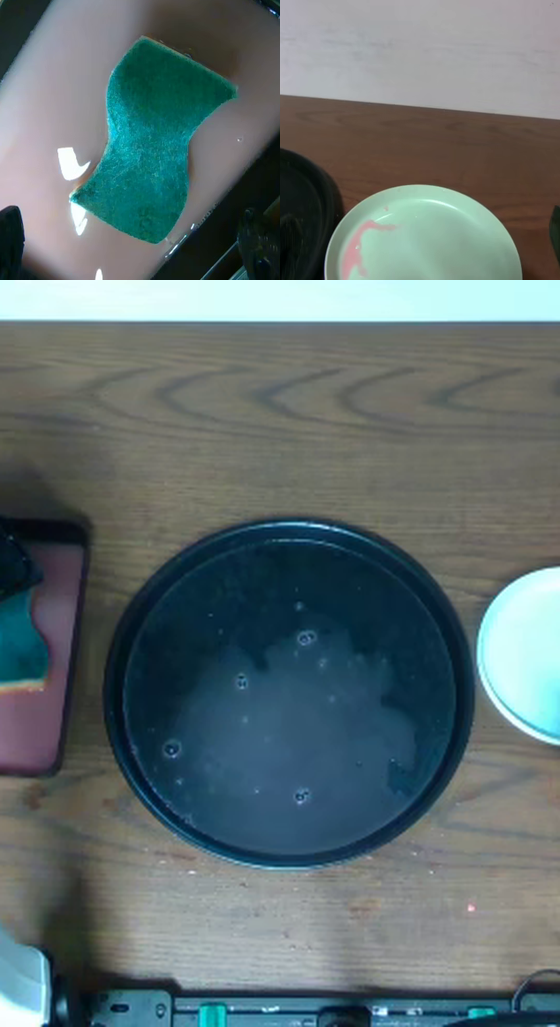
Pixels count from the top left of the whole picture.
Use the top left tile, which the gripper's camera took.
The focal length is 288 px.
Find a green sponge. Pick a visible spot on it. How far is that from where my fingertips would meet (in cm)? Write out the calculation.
Where the fingertips would meet: at (127, 223), depth ≈ 9.5 cm
Green sponge: at (154, 153), depth ≈ 17.5 cm
Ahead = object depth - fingertip depth = 17.5 - 9.5 = 8.0 cm
Right of the fingertips ≈ 1.6 cm
Down from the fingertips ≈ -1.5 cm
Straight-line distance = sqrt(ahead^2 + right^2 + down^2) = sqrt(8.0^2 + 1.6^2 + (-1.5)^2) = 8.3 cm
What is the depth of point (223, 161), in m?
0.198
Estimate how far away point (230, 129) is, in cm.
19.3
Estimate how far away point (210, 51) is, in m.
0.183
